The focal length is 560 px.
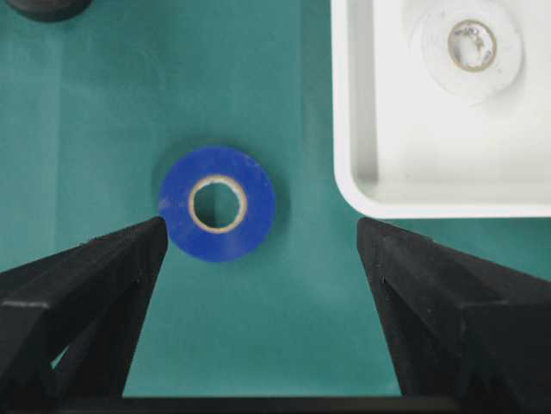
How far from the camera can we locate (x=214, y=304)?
1.202 ft

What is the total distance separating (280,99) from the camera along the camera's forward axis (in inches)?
15.02

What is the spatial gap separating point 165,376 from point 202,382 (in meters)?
0.024

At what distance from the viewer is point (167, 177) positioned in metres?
0.355

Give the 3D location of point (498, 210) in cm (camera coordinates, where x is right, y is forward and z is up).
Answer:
(14.6, 36.0, 0.4)

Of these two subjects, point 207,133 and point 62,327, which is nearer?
point 62,327

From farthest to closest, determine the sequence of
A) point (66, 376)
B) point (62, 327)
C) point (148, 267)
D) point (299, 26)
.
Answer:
point (299, 26), point (148, 267), point (66, 376), point (62, 327)

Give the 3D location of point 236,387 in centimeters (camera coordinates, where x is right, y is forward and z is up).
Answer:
(-2.3, 36.5, -11.2)

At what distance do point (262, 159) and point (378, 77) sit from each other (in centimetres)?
10.3

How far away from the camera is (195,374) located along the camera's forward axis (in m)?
0.362

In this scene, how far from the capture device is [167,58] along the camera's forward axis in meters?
0.372

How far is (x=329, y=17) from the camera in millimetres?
390

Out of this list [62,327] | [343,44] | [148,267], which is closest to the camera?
[62,327]

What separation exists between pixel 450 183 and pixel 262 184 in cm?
13.8

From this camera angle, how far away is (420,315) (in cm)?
11.0

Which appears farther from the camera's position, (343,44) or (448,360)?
(343,44)

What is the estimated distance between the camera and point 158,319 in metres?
0.360

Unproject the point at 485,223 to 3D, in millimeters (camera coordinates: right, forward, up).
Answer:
(153, 400, -6)

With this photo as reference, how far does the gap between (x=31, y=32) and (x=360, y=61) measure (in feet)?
0.722

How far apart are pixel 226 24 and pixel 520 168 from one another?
0.767ft

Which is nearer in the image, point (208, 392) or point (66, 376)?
point (66, 376)

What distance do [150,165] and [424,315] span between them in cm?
28.5

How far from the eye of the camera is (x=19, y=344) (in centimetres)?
7.9
